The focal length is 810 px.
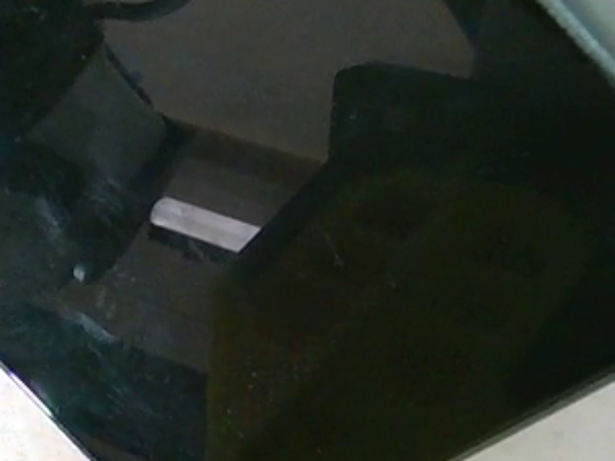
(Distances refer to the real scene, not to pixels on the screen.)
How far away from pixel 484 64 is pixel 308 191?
0.020 metres

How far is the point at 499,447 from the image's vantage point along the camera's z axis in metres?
0.093

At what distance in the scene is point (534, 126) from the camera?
0.238 feet

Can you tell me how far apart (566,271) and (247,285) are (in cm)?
3.1

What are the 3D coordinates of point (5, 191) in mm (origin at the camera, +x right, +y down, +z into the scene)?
(-33, -4, 85)

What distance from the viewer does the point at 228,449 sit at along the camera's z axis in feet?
0.309

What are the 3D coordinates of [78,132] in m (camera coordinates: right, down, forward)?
(-0.023, -0.010, 0.080)

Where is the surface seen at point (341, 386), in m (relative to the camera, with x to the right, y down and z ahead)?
(0.003, 0.017, 0.087)

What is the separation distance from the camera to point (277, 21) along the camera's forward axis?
0.072 m

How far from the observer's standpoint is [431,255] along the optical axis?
79 mm

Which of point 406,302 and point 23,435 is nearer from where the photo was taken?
point 406,302

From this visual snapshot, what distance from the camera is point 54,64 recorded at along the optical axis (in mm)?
77

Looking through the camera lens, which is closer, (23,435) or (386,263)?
(386,263)

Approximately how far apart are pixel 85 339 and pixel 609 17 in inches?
2.48

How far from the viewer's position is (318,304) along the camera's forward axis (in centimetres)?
8.4

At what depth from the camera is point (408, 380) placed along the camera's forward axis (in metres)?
0.086

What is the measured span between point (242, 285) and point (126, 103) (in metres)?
0.022

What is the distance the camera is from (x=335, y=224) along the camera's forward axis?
79mm

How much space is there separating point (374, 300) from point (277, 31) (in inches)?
1.11

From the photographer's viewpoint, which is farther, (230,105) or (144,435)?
(144,435)
